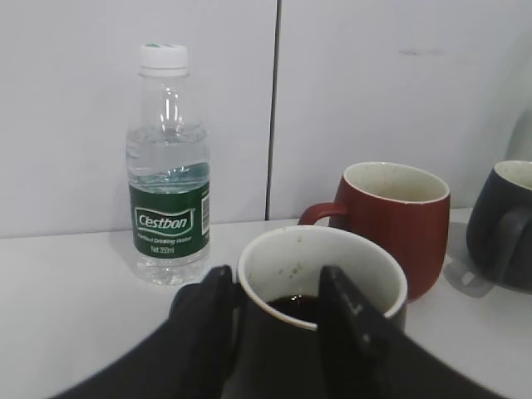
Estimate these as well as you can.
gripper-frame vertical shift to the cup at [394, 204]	3.8 cm down.
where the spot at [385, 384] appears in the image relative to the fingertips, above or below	Below.
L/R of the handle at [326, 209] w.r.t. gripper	Right.
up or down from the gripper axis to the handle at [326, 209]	Down.
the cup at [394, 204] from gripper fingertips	17.8 cm.
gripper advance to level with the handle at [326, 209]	17.2 cm.
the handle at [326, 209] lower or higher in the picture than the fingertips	Higher.
